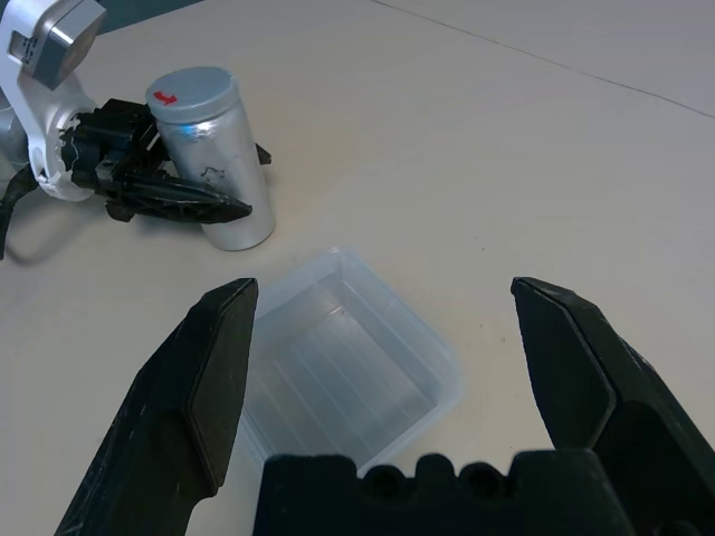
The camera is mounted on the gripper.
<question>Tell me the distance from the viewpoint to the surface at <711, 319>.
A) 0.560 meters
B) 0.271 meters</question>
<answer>B</answer>
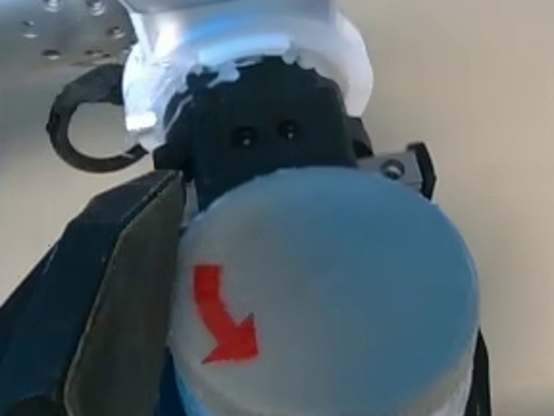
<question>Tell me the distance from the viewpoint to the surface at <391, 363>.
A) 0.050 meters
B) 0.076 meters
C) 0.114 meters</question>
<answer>C</answer>
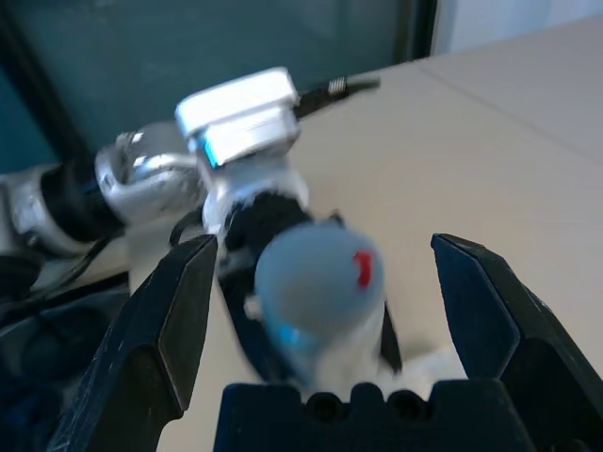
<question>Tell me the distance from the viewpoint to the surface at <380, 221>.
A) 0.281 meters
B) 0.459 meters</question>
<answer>B</answer>
